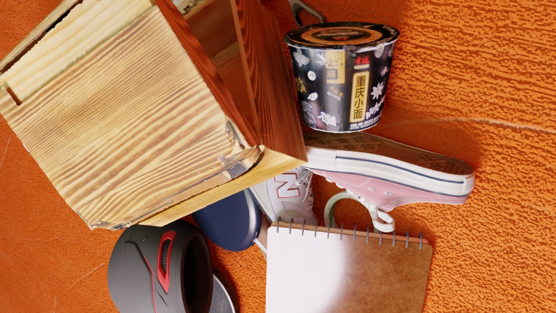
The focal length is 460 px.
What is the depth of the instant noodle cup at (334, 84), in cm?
57.3
